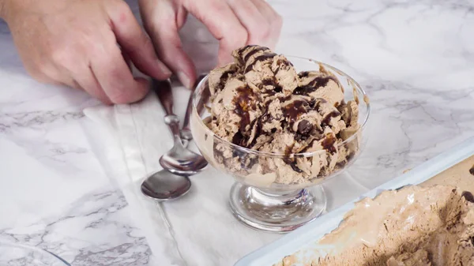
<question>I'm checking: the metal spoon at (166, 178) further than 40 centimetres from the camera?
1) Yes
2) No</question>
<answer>1)</answer>
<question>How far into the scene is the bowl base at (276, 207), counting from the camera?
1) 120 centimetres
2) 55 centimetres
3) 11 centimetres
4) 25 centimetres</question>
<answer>2)</answer>
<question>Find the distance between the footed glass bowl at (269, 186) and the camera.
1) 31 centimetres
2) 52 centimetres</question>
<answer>2)</answer>
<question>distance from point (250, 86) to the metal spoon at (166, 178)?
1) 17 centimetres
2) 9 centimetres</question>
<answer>2)</answer>
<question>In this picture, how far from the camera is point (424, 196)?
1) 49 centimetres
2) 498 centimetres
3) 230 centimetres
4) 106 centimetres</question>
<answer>1)</answer>
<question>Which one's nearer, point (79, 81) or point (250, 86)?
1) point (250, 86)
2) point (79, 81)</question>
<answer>1)</answer>
